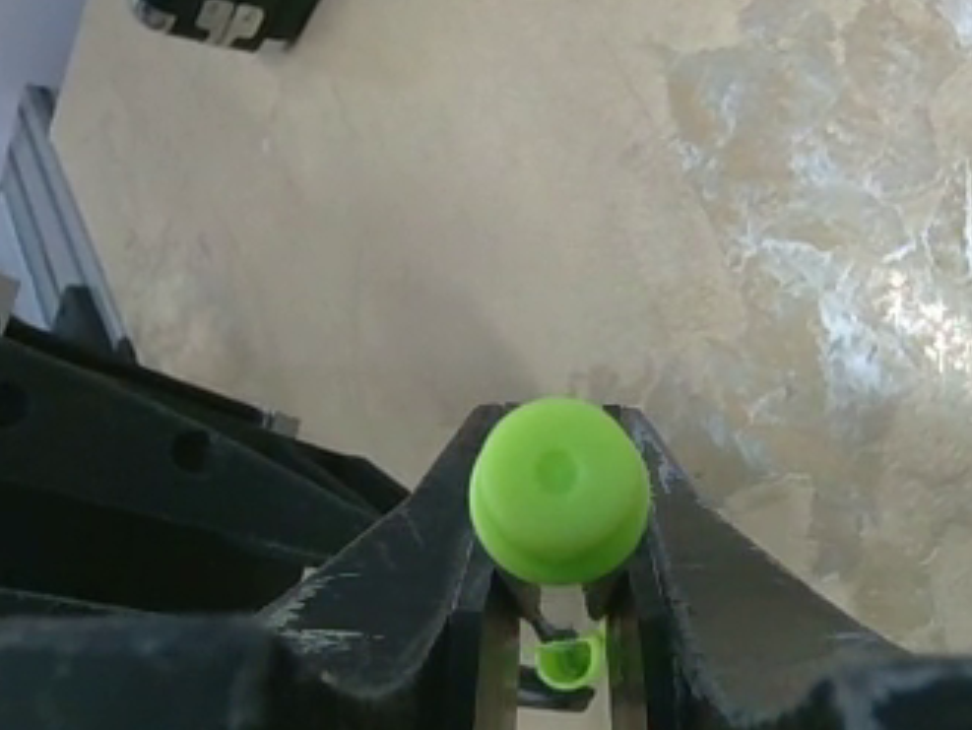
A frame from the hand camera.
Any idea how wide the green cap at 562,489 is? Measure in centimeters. 1.3
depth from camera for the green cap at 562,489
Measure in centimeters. 8.2
